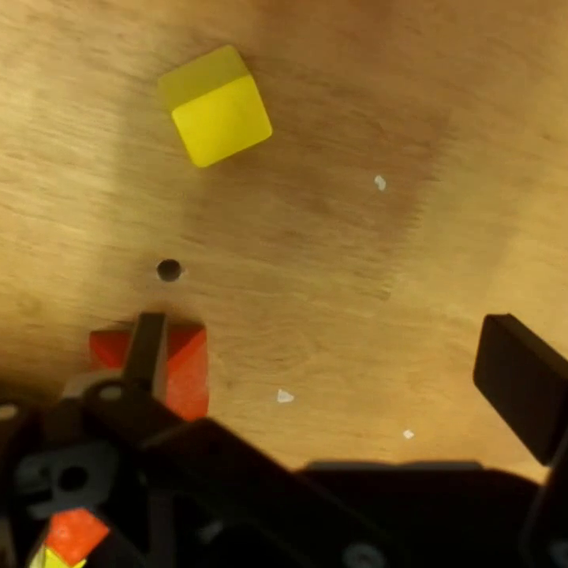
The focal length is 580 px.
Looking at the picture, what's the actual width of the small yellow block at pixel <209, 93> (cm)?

3 cm

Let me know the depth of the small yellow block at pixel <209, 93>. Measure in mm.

177 mm

